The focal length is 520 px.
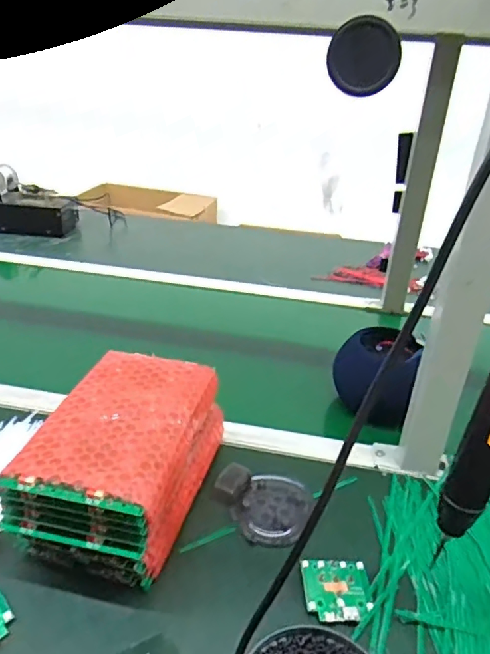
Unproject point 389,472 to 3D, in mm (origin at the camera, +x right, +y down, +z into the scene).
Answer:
(166, 166, 599)

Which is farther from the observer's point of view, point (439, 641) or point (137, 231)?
point (137, 231)

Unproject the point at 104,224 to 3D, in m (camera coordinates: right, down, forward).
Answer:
(-0.369, -0.268, 1.357)

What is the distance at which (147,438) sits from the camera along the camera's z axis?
459mm

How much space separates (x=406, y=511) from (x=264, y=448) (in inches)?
6.59

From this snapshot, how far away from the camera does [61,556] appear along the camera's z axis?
458 mm

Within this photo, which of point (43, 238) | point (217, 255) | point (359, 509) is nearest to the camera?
point (359, 509)

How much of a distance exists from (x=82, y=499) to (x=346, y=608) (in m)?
0.240

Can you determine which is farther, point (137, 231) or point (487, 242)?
point (137, 231)

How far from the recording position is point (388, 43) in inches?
17.29

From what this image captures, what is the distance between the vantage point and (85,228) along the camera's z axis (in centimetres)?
133.9

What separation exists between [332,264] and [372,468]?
689 millimetres

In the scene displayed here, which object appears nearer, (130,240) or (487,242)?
(487,242)

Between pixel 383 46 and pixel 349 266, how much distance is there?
0.754 m

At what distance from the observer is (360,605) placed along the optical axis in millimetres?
447

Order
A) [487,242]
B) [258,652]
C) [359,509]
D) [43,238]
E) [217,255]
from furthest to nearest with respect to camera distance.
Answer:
[217,255] → [43,238] → [359,509] → [487,242] → [258,652]

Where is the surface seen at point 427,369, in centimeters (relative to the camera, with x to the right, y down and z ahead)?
(20.2, 4.7, 57.7)

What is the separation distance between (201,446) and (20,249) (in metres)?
0.874

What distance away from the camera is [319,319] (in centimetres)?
97.2

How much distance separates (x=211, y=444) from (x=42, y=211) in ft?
2.886

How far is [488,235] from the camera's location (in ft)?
1.542

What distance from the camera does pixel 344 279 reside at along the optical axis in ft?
3.671

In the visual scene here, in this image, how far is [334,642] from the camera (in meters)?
0.405
